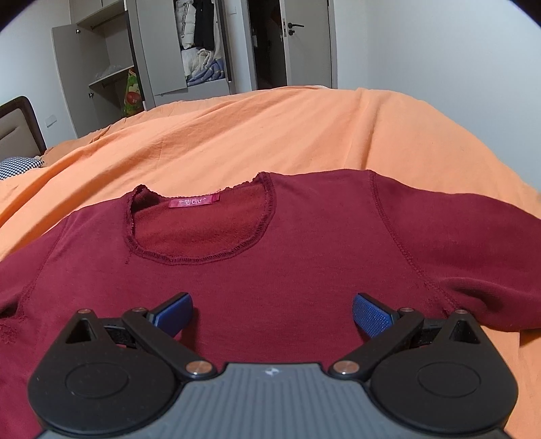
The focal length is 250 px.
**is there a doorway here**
Yes.

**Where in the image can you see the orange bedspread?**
(236,134)

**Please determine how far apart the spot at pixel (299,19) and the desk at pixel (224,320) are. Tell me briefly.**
There isn't a desk in this view.

